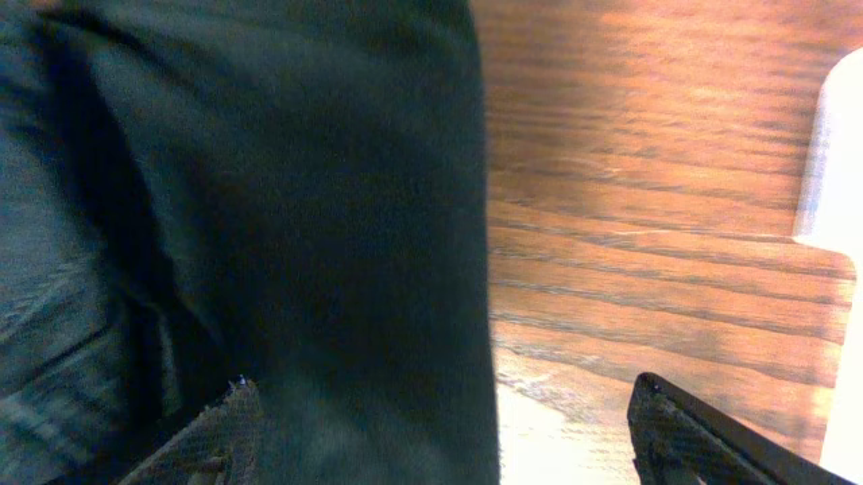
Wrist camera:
gap between jaw tips and the black garment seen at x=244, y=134? Tell me briefly.
=> The black garment is 4.4 inches away.
